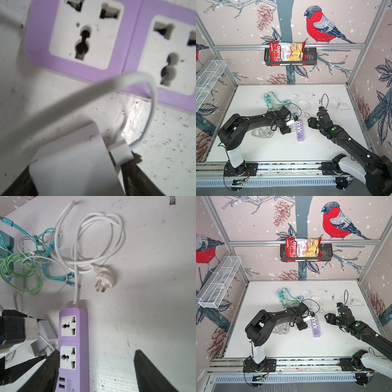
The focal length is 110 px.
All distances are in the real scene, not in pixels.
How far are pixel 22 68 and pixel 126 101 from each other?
90 mm

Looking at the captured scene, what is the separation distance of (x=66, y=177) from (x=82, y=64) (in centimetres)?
6.4

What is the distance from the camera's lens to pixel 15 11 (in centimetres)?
7.6

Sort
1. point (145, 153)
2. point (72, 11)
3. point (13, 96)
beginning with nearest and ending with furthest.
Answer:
point (72, 11) → point (13, 96) → point (145, 153)

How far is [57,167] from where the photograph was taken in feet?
0.213

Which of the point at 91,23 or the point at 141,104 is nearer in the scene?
the point at 91,23

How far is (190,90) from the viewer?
0.232 feet

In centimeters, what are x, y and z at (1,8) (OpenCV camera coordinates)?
(-7.5, -6.6, 7.4)

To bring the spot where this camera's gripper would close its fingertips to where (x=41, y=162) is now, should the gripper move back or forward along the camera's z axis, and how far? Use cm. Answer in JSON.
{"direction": "back", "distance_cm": 2.9}

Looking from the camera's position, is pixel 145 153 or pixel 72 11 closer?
pixel 72 11

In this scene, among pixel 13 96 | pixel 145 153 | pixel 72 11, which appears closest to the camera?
pixel 72 11

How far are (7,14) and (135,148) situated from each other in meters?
0.148

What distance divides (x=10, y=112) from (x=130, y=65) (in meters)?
0.097

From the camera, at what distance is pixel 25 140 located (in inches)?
3.44

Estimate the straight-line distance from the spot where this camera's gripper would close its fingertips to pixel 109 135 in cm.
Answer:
3.2

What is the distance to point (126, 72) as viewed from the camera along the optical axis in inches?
2.52

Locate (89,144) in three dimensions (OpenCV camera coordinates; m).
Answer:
(-0.005, 0.027, 0.068)

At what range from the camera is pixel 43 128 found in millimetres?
89

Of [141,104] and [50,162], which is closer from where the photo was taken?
[50,162]

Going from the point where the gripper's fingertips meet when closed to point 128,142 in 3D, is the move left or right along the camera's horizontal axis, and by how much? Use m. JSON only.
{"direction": "right", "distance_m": 0.041}

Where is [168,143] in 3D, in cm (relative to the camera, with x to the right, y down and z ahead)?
(6.0, 3.7, 10.7)

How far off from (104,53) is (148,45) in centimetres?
2.5

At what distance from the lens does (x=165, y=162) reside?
0.356 ft

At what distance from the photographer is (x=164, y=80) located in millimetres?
70

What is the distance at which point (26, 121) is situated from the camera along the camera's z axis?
86mm

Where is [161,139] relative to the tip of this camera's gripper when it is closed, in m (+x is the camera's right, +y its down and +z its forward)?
(0.069, -0.015, 0.012)

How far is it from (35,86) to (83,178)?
7.1cm
